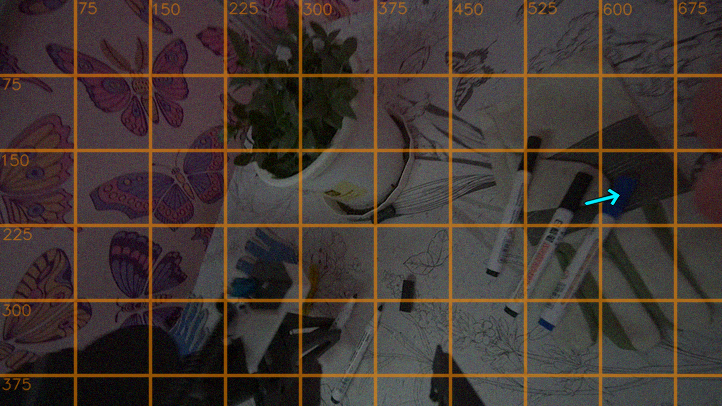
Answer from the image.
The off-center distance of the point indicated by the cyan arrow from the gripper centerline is 20.6 centimeters to the right.
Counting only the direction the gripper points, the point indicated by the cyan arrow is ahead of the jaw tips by 14.5 centimeters.
